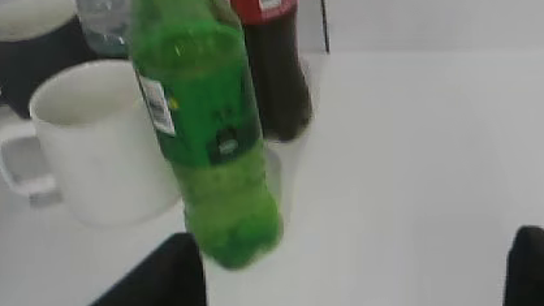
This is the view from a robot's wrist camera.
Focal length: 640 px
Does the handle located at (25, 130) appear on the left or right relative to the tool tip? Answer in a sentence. To grasp the handle located at (25, 130), the jaws have to slide left.
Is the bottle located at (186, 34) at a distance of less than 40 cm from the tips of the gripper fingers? Yep
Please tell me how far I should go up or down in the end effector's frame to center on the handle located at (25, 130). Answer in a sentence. The gripper's vertical error to the handle located at (25, 130), expressed in its own frame, is 84 mm down.
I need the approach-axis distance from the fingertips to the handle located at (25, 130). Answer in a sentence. Only counting the approach direction, the handle located at (25, 130) is forward of the fingertip plane by 276 mm.
